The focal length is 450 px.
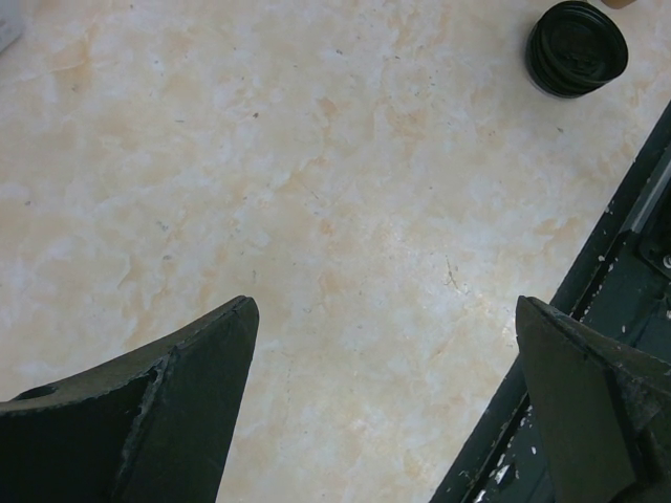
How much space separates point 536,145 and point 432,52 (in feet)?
0.455

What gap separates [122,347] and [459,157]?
33.0 centimetres

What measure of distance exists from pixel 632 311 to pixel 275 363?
0.345 meters

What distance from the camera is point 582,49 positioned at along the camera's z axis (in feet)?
1.406

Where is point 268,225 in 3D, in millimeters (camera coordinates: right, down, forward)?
(-55, -22, 392)

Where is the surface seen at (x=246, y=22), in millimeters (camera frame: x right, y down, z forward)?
(-79, -208, 420)

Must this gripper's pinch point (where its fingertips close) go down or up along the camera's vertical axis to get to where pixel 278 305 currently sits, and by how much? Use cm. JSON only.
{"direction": "down", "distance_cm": 2.5}

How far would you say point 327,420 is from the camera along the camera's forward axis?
0.371m

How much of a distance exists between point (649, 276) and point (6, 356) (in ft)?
1.841

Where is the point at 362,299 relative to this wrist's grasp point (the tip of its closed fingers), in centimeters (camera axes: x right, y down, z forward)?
(0.7, 2.2, 24.3)

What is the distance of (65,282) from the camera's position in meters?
0.366

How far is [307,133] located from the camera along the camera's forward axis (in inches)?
16.13

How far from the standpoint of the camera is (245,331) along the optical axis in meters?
0.143

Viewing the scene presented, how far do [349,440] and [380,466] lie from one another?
3.4 centimetres

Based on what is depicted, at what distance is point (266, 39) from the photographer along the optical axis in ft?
1.379

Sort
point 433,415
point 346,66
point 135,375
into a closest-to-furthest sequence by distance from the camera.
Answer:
point 135,375 → point 433,415 → point 346,66

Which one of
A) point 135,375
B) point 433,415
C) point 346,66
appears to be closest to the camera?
point 135,375

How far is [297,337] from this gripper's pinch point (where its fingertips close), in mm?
241

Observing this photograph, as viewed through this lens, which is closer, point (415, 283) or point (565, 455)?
point (565, 455)

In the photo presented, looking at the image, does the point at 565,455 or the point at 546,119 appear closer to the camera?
the point at 565,455

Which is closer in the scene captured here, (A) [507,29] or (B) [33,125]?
(B) [33,125]

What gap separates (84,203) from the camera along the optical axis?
0.377m

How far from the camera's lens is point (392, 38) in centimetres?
43.6

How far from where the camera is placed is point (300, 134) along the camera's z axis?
40.9 cm

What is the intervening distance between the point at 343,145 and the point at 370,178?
0.039 metres

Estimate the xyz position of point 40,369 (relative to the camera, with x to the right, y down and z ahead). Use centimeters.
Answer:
(-21.5, 8.6, 35.4)

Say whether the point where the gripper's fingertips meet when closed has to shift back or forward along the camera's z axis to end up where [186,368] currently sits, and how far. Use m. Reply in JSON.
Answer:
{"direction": "back", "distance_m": 0.046}
